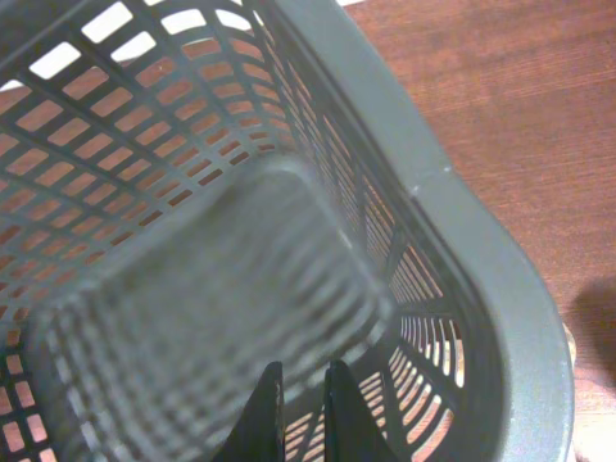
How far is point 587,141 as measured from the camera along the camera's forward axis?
386mm

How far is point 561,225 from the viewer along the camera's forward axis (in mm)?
378

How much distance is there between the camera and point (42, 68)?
9.07 inches

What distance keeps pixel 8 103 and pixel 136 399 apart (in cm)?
29.6

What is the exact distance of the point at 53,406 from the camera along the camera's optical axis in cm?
42.4

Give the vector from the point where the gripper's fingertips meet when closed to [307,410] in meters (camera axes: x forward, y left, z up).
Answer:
(0.276, 0.001, -0.125)

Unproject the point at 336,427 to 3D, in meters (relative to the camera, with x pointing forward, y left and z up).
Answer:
(0.065, -0.005, -0.031)

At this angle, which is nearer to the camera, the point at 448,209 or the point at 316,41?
the point at 448,209

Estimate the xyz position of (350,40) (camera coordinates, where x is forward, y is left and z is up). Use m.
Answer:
(0.147, -0.015, 0.068)

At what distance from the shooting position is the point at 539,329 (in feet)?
0.39

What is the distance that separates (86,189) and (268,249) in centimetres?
16.6

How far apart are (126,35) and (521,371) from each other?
255 mm

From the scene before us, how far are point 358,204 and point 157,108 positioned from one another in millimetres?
164

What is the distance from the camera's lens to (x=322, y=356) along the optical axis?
379mm

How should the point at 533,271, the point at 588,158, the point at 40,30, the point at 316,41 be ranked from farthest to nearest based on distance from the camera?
1. the point at 588,158
2. the point at 40,30
3. the point at 316,41
4. the point at 533,271

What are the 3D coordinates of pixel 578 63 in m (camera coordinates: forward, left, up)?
(0.399, -0.264, 0.163)

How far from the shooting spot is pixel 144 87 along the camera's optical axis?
277 mm

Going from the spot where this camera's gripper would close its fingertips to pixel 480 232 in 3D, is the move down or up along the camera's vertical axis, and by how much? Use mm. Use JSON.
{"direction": "up", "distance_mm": 34}

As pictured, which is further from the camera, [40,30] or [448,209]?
[40,30]

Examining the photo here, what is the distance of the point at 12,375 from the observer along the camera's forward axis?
411 mm

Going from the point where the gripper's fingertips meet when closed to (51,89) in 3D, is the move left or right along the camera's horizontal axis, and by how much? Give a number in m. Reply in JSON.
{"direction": "left", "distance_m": 0.151}

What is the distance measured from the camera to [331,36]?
0.15m

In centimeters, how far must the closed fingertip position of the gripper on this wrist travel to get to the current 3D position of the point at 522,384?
6.6

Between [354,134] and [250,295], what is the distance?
0.28 m

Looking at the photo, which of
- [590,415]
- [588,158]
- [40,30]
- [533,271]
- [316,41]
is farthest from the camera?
[588,158]

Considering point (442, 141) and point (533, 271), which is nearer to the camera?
point (533, 271)

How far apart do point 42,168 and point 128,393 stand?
0.783 ft
